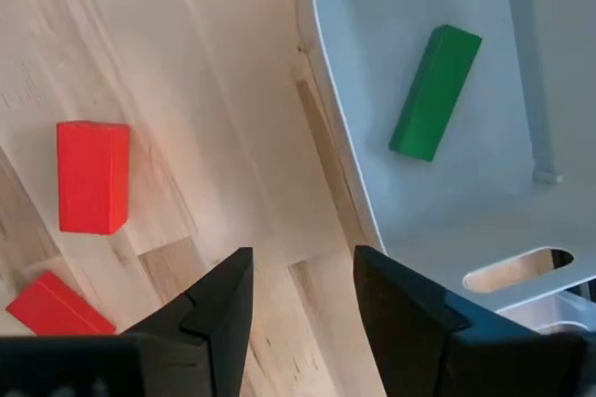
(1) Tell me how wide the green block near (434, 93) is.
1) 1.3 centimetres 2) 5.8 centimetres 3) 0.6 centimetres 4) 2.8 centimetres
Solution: 4
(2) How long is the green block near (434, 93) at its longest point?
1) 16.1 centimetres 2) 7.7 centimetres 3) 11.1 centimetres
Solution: 2
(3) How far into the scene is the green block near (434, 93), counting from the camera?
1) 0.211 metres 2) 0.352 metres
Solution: 1
